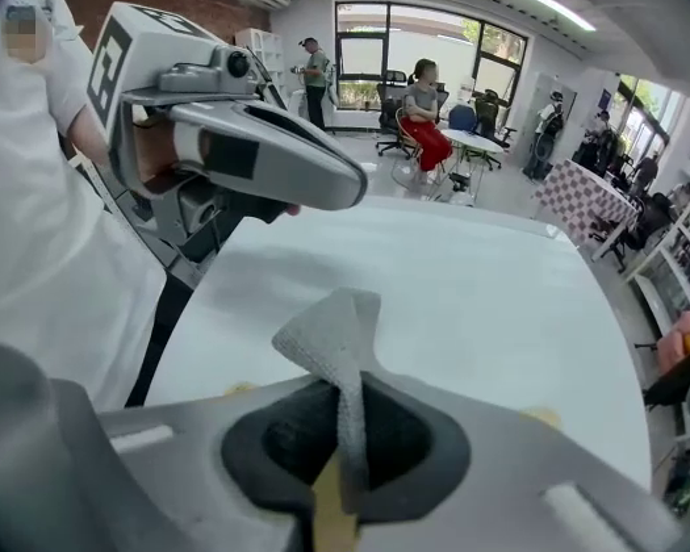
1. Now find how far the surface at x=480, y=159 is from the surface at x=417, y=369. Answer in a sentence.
The straight-line distance between the surface at x=417, y=369 and the surface at x=480, y=159 is 387.9cm.
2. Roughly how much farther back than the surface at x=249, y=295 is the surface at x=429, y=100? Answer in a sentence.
Compared with the surface at x=249, y=295, the surface at x=429, y=100 is farther from the lens by 116.8cm.
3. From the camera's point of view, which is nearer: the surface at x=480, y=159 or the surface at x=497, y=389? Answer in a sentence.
Comparing the surface at x=480, y=159 and the surface at x=497, y=389, the smaller distance from the camera belongs to the surface at x=497, y=389.
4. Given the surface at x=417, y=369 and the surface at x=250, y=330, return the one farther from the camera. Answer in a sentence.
Between the surface at x=250, y=330 and the surface at x=417, y=369, the one that lies farther from the camera is the surface at x=250, y=330.
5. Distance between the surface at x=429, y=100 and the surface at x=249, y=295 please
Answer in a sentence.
distance from the surface at x=429, y=100 to the surface at x=249, y=295 is roughly 221.2cm
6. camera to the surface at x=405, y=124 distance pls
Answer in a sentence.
The z-distance from the camera to the surface at x=405, y=124 is 153.7cm.
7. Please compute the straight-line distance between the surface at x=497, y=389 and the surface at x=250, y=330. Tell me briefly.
The surface at x=497, y=389 and the surface at x=250, y=330 are 24.3cm apart.
